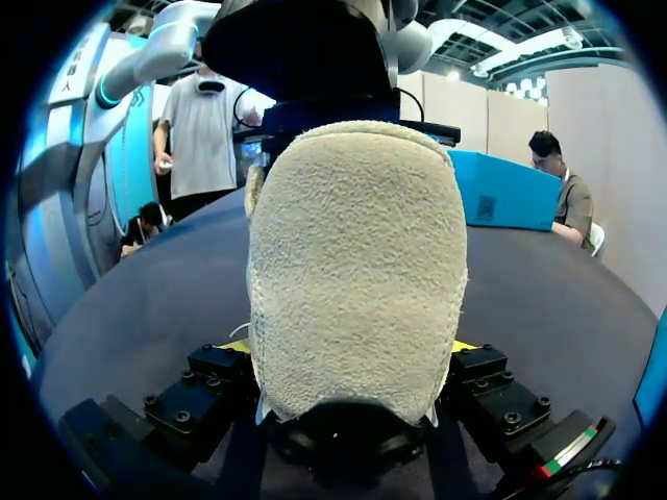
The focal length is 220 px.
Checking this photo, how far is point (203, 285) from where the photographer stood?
19.4 cm

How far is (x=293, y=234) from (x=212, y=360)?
0.057 m

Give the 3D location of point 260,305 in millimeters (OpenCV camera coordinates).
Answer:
(-27, 15, 62)

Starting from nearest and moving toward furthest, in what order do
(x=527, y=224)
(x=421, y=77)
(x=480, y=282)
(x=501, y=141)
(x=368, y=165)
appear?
(x=368, y=165) < (x=480, y=282) < (x=527, y=224) < (x=421, y=77) < (x=501, y=141)

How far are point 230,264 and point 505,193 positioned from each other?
48.4 centimetres

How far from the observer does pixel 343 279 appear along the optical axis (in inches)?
2.22

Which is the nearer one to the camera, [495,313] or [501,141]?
[495,313]

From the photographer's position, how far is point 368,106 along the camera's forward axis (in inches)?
3.54

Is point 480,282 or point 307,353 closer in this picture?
point 307,353

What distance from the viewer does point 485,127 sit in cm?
179.3

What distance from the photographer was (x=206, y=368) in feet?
0.203

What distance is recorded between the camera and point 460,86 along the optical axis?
1.609m

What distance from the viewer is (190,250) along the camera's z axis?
271mm

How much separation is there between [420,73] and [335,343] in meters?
2.543

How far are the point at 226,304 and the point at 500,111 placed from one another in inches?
113.50

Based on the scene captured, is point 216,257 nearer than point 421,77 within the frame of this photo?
Yes

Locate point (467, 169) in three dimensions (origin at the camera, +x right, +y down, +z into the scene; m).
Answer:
(0.228, -0.167, 0.353)

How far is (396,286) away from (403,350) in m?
0.018

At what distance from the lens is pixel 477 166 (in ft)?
1.055

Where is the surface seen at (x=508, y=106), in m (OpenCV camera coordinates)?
(1.822, -1.708, 1.557)

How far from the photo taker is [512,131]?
5.507 ft

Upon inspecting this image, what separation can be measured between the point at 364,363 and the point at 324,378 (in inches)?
0.48

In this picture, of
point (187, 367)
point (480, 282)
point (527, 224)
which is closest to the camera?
point (187, 367)
